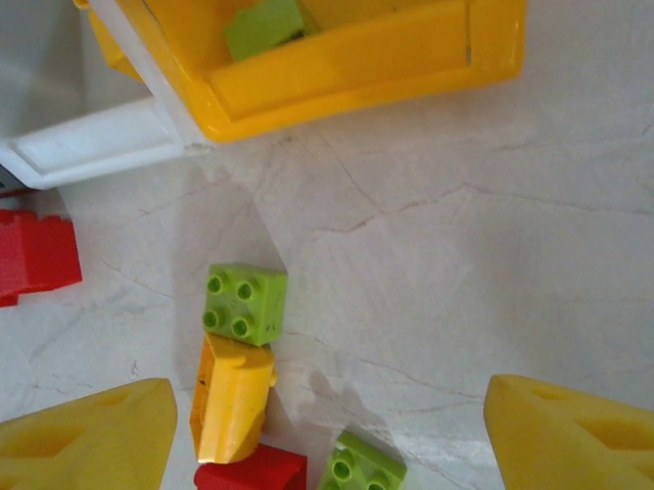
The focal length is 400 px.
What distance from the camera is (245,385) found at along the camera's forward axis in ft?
0.552

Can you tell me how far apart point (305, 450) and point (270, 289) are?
8.0cm

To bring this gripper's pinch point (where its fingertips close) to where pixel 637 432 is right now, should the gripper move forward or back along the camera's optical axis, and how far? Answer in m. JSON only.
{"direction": "back", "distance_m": 0.025}

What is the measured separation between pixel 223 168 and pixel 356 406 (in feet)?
0.432

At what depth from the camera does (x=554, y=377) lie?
148mm

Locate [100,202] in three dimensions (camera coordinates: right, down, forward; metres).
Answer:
(-0.133, -0.026, 0.239)

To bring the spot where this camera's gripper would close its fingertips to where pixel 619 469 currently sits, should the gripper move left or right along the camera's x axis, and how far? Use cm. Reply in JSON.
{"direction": "right", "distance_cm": 3.9}

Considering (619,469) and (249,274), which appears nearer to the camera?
(619,469)

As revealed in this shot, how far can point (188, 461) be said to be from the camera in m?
0.215

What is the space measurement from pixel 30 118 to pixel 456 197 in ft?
0.711

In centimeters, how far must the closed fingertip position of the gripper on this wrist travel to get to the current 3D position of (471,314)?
8.8

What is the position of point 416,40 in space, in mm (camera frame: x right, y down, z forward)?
(30, -65, 126)

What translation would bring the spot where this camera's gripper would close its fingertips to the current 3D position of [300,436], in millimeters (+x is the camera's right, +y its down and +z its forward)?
(-12, 55, 96)

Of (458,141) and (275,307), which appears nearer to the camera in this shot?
(458,141)

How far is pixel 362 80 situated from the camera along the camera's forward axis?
138 mm

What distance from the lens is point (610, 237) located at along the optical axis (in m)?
0.141

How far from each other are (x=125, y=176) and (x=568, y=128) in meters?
0.222

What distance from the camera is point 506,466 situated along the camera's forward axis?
0.084 m

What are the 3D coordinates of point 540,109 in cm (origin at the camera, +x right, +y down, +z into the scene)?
(8.2, -5.1, 14.9)

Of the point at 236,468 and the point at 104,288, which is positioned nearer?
the point at 236,468

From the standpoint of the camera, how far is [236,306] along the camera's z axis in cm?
17.8

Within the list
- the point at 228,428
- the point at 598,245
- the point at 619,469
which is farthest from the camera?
the point at 228,428

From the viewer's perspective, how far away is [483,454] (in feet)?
0.517

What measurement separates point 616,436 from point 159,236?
0.692 ft

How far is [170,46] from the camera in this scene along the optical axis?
5.42 inches

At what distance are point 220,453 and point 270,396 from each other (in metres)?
0.036

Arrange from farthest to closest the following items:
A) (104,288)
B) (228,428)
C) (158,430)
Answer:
(104,288)
(228,428)
(158,430)
